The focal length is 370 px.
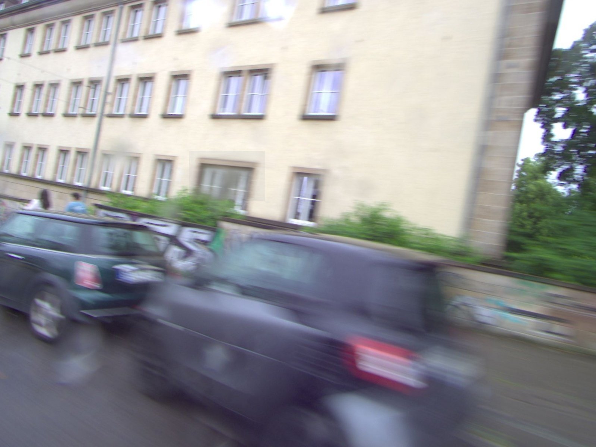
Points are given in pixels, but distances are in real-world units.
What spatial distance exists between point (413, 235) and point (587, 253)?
11.5 ft

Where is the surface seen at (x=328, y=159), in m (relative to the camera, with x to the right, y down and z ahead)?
(1.06, -2.13, 12.87)

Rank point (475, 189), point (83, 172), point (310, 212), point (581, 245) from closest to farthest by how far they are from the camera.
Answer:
point (581, 245) < point (475, 189) < point (310, 212) < point (83, 172)

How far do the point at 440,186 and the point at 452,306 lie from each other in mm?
8939

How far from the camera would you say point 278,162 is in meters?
13.9

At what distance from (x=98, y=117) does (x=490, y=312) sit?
20391 millimetres

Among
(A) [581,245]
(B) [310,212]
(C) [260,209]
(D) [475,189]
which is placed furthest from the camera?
(B) [310,212]

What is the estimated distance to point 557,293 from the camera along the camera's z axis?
702 centimetres

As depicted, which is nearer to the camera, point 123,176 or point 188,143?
point 188,143

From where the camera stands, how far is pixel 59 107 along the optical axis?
71.5ft

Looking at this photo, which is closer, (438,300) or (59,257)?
(438,300)

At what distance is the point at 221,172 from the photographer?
15632 mm

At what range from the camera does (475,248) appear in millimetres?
8979

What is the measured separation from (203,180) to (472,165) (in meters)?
10.3

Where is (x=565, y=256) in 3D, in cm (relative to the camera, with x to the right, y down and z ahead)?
(581, 70, 803)

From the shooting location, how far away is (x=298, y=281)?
384 cm

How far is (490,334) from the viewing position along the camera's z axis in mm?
7260

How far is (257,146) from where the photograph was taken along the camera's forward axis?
14432 mm

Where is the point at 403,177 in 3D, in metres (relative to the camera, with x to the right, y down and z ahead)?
(3.30, -1.37, 11.56)

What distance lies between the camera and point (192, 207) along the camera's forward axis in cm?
1161

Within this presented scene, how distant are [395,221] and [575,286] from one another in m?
3.88

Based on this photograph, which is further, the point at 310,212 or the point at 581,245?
the point at 310,212

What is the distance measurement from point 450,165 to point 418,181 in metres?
0.99
